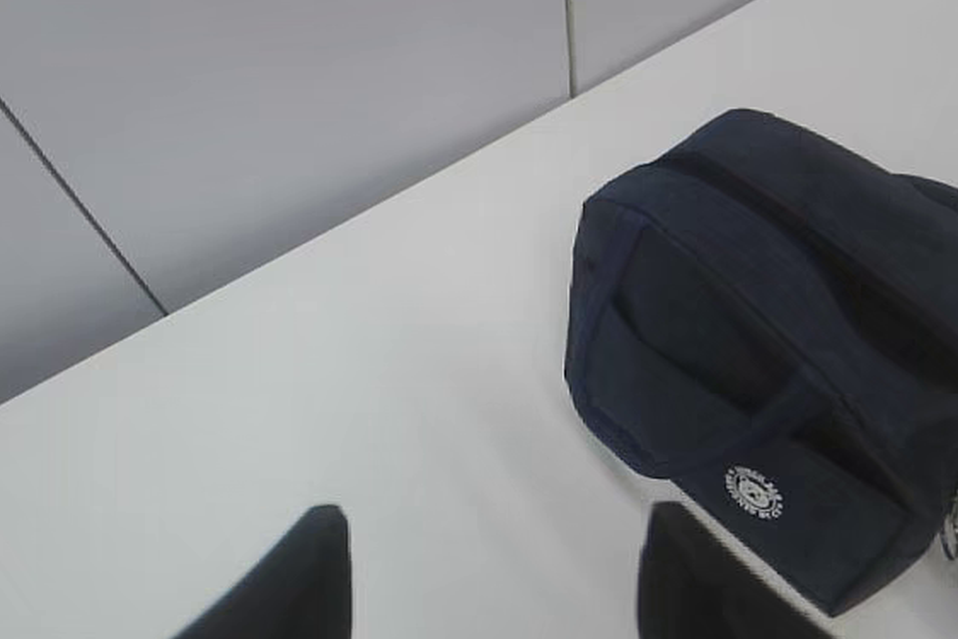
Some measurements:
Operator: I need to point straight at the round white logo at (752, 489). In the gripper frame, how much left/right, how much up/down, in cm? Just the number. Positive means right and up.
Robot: +13.8, -15.1
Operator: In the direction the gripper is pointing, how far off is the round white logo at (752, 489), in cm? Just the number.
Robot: 28.0
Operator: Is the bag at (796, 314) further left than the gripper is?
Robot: No
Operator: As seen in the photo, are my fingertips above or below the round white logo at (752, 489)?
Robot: Below
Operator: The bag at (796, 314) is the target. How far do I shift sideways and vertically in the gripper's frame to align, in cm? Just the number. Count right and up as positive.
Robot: +13.2, -4.1
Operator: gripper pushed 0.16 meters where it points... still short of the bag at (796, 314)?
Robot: Yes
